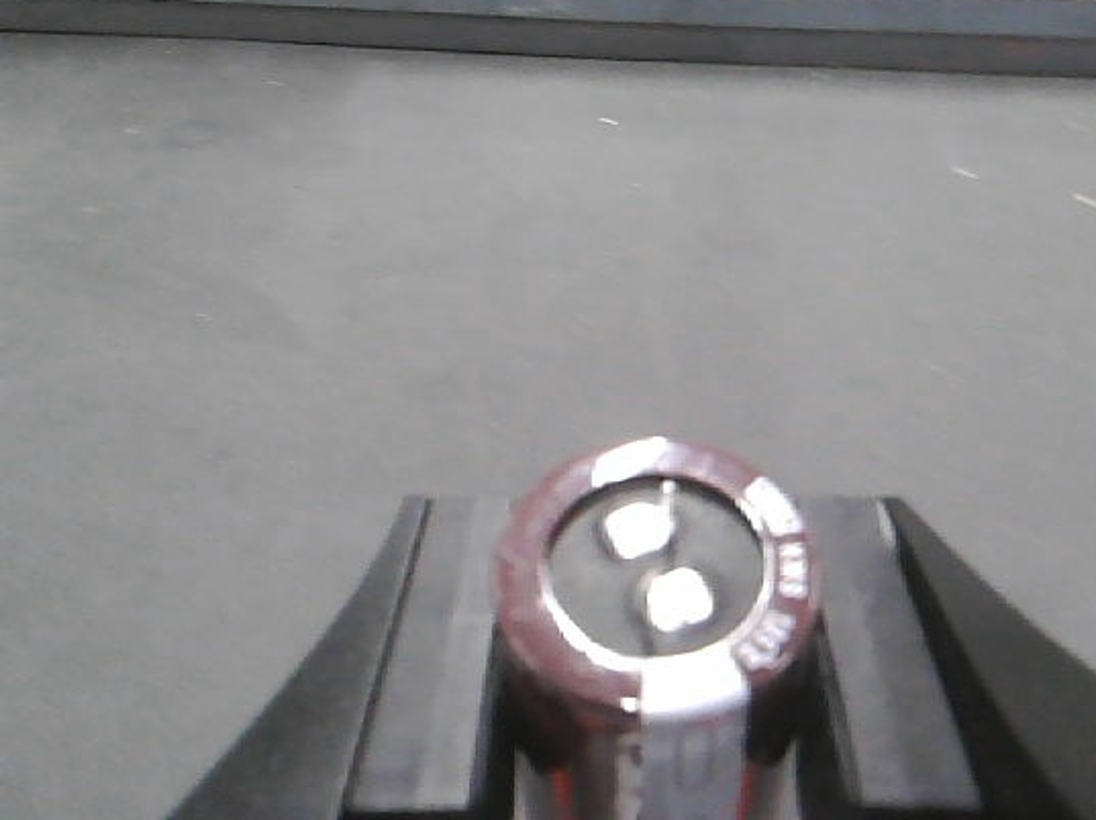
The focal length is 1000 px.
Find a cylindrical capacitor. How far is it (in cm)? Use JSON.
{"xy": [660, 576], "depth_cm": 9.3}
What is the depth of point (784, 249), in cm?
74.6
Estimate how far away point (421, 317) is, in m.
0.676
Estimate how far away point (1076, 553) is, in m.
0.549
